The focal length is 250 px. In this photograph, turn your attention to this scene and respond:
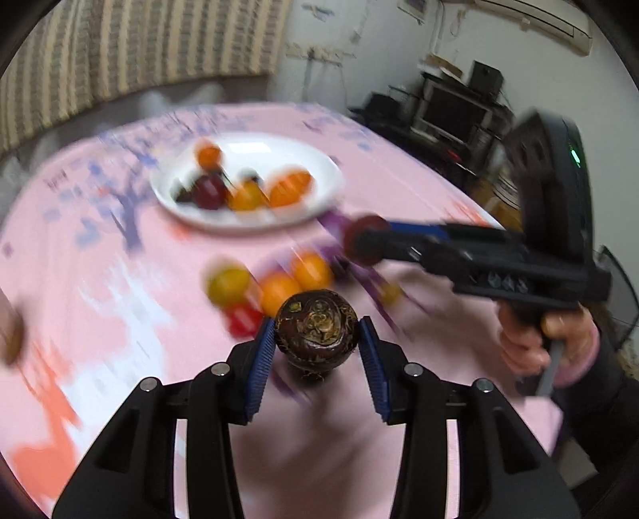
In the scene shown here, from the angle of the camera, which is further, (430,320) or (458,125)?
(458,125)

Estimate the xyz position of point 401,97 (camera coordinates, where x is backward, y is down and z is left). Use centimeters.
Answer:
(-120.7, -103.0, -53.1)

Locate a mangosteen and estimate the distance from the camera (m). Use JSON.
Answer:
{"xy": [316, 329], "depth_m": 0.113}

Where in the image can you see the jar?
[9,339]

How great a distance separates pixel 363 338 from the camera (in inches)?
4.23

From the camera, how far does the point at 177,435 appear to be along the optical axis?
114mm

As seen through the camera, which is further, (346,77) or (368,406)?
(346,77)

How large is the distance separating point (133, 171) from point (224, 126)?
250mm

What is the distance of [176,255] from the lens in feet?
0.705

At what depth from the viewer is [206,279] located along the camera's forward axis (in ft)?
0.581

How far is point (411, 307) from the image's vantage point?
0.228 m

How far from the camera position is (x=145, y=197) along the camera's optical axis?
26.6cm

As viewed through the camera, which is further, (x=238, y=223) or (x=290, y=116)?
(x=290, y=116)

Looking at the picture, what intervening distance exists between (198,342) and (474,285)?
0.610 ft

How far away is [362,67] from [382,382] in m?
1.564

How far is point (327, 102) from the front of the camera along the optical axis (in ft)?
3.794

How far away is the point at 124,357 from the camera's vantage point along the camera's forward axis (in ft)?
0.457

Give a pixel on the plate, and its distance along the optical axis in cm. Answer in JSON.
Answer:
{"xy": [327, 175], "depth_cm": 33.8}

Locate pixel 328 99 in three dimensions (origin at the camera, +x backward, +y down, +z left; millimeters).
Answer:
(-1144, -907, -67)

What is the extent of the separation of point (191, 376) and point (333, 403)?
0.105 m
